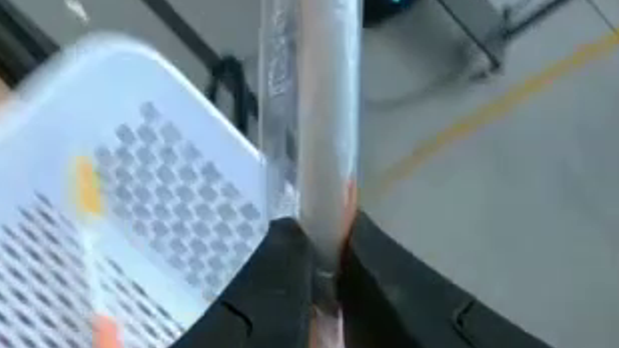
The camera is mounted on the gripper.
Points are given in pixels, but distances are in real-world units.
distance between the spot at pixel (x=145, y=255) and the spot at pixel (x=101, y=279): 23 mm
the spot at pixel (x=147, y=125) depth from viewpoint: 239 mm
the spot at pixel (x=525, y=183) depth from viewpoint: 2590 mm
